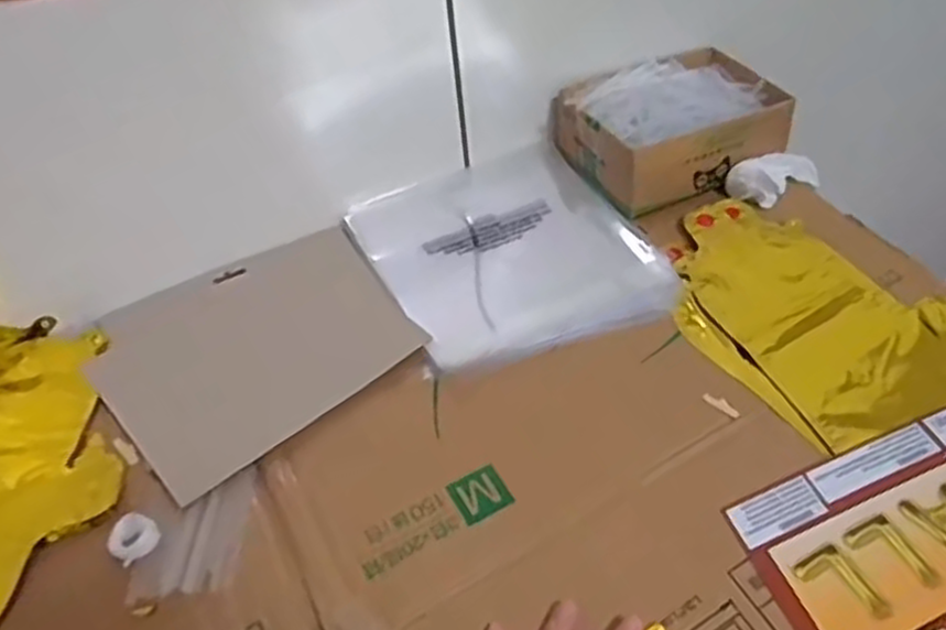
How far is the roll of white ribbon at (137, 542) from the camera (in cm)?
47.9
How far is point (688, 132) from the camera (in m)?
0.710
